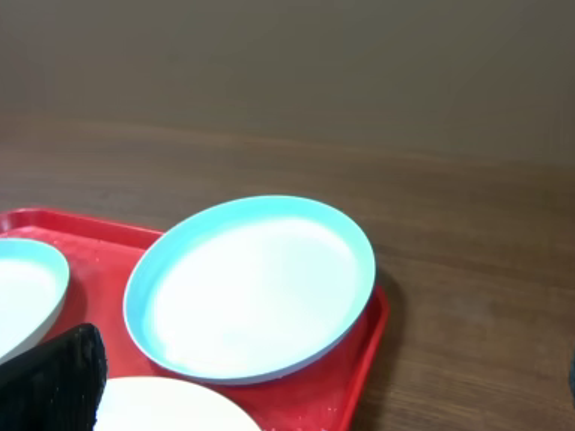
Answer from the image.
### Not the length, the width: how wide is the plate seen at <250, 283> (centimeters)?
18.1 centimetres

